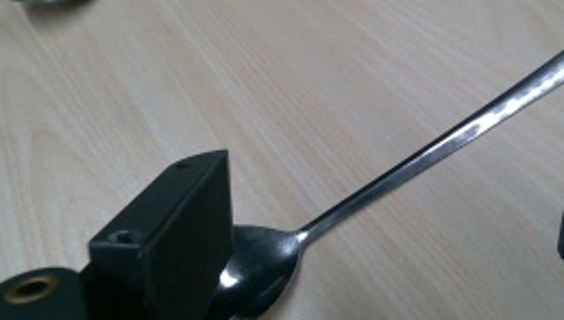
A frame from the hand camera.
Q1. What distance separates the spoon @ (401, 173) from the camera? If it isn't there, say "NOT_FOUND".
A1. Roughly 0.158 metres from the viewpoint.

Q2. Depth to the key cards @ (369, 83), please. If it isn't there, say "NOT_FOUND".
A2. NOT_FOUND

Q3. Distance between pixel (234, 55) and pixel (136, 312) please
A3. ~0.145 metres

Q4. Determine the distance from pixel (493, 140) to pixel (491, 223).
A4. ~0.031 metres

